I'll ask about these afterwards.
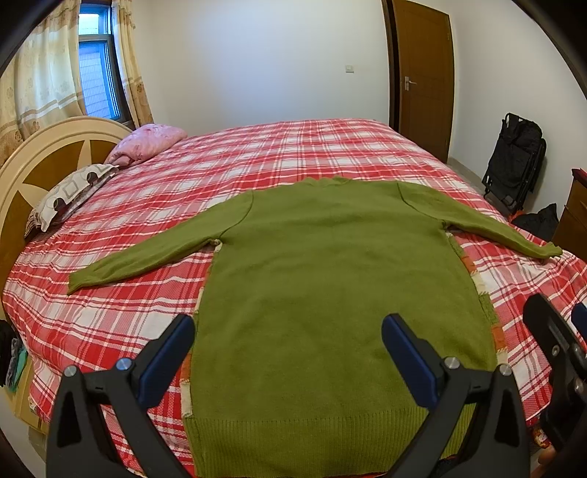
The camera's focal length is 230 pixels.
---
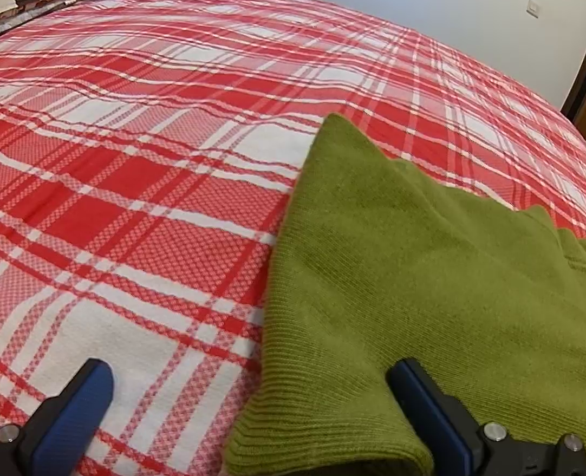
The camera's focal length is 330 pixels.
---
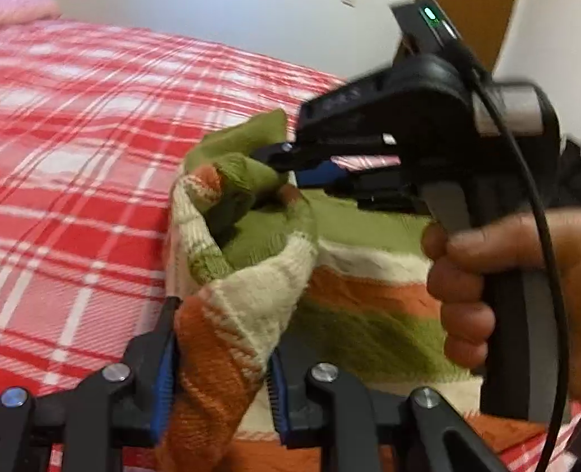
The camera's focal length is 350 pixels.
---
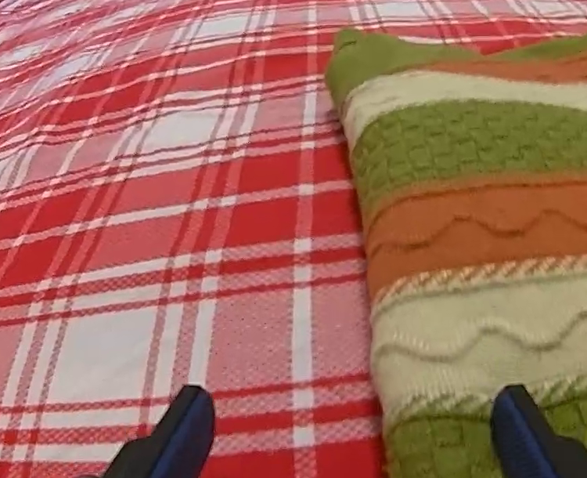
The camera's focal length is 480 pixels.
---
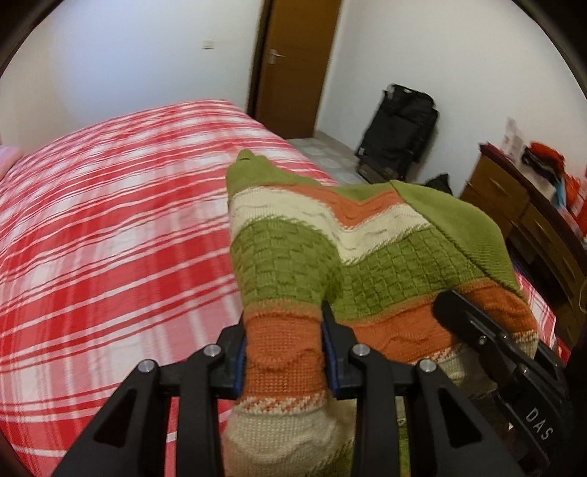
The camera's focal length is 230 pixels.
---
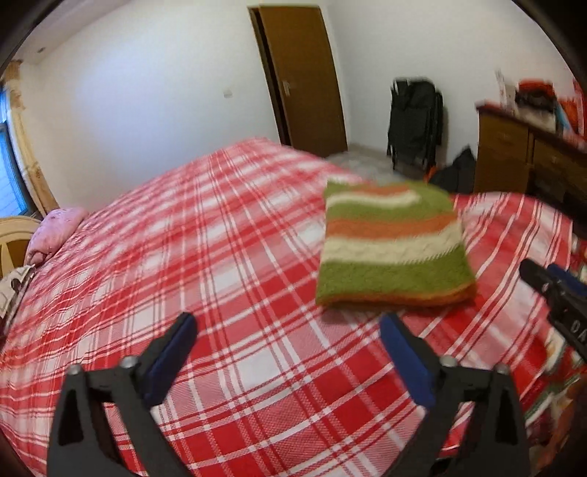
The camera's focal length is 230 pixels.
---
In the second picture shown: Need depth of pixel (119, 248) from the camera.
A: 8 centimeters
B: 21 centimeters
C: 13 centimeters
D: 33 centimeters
C: 13 centimeters
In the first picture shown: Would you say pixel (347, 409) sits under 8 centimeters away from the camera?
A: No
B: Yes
A: No
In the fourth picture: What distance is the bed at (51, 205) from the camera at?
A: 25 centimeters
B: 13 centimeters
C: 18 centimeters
A: 25 centimeters
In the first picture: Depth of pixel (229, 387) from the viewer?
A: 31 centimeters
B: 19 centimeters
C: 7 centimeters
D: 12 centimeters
B: 19 centimeters
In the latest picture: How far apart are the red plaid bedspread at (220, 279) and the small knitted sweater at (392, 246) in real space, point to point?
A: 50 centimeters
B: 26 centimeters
B: 26 centimeters
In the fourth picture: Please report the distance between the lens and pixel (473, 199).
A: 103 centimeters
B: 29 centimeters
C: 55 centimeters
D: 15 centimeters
D: 15 centimeters
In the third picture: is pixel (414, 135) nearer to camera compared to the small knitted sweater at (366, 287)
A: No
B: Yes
B: Yes
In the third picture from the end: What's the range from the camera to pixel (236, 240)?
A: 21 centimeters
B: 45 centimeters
A: 21 centimeters
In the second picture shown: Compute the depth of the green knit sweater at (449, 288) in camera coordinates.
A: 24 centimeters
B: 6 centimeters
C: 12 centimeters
C: 12 centimeters
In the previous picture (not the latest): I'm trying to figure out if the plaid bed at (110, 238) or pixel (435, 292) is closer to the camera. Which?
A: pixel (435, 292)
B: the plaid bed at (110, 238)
A: pixel (435, 292)
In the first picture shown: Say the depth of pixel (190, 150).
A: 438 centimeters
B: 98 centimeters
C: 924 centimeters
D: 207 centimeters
B: 98 centimeters
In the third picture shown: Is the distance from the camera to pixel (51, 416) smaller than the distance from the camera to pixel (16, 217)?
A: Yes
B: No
A: Yes
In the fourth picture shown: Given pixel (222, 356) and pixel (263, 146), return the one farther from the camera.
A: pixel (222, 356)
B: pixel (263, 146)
B: pixel (263, 146)
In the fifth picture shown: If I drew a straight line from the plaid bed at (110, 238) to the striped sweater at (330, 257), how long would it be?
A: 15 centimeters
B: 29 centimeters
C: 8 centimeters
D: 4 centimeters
B: 29 centimeters
